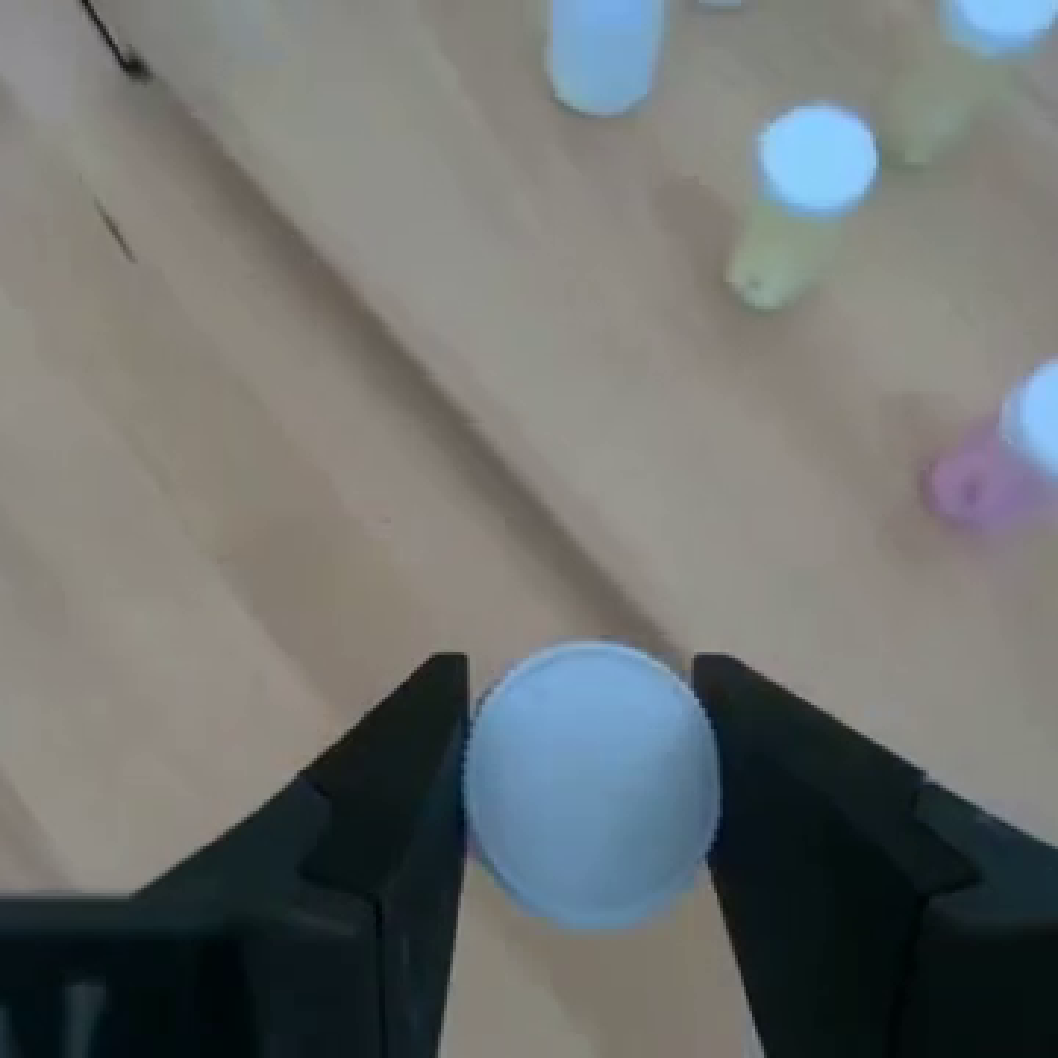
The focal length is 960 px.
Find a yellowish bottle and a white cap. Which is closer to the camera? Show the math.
Yellowish bottle: at (815, 142), depth ≈ 21.9 cm
White cap: at (595, 765), depth ≈ 9.4 cm
Compare the depths: 9.4 < 21.9
Answer: white cap
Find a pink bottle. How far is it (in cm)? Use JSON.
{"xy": [1056, 445], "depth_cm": 20.0}
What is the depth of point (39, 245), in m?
0.346
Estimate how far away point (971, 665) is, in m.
0.250
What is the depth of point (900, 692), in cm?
25.0
